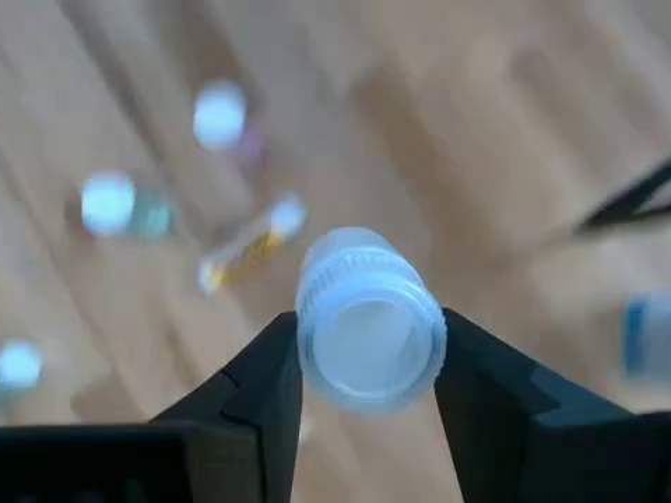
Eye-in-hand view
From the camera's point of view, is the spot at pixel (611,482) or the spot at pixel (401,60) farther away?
spot at pixel (401,60)
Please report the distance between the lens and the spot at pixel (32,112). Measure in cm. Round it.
31
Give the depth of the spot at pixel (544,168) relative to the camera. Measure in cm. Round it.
29
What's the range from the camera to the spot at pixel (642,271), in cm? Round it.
28
